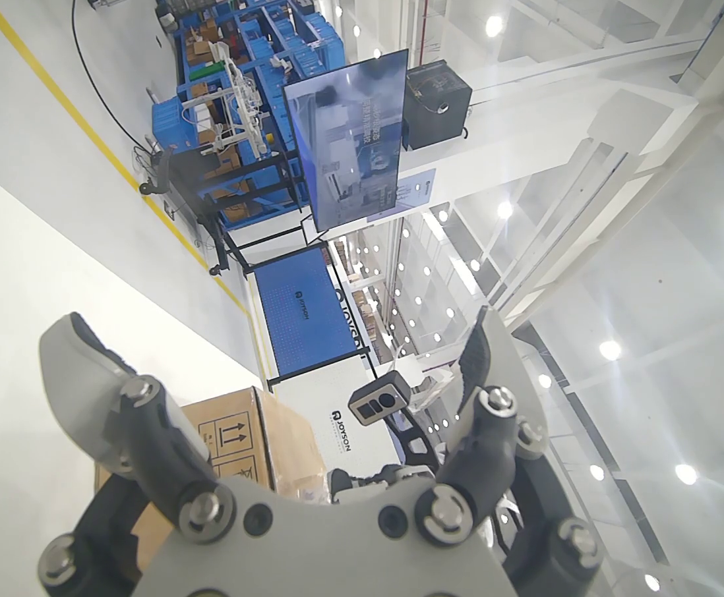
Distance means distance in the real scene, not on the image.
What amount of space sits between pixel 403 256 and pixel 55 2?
18.694 ft

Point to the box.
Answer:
(281, 432)

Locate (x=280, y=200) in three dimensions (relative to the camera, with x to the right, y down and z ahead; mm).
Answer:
(-817, -987, 3109)

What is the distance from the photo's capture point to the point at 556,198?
14.967ft

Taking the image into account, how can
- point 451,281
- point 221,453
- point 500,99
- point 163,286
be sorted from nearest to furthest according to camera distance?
point 221,453 < point 163,286 < point 500,99 < point 451,281

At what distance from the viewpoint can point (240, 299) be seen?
11.089 ft

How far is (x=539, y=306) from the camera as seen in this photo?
5647 mm

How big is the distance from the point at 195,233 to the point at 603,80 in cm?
462.2

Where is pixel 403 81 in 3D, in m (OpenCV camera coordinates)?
(0.268, -1.377, 1.995)

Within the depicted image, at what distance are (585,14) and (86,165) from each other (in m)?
5.232

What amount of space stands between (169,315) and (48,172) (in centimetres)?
124.7

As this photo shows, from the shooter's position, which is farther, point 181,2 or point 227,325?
point 181,2

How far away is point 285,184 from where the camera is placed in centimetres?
252.3

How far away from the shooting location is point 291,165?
97.65 inches

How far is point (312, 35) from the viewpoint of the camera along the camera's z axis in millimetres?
3694

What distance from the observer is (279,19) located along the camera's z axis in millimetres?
3917

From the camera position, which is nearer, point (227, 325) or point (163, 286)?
point (163, 286)

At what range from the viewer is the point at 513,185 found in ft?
15.914
